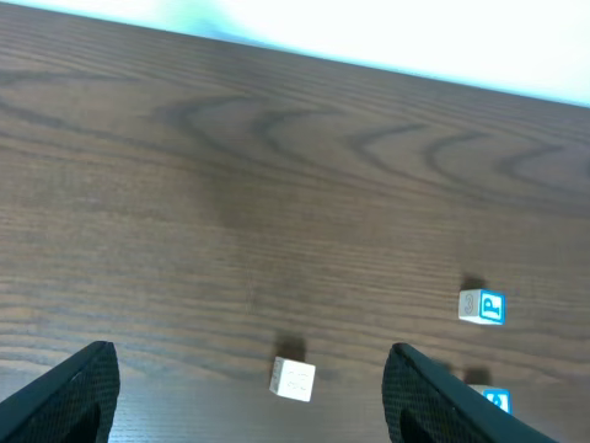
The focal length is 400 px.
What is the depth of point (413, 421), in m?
0.081
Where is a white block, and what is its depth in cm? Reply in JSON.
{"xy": [291, 373], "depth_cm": 34.7}
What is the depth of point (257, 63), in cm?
44.7
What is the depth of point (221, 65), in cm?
43.7
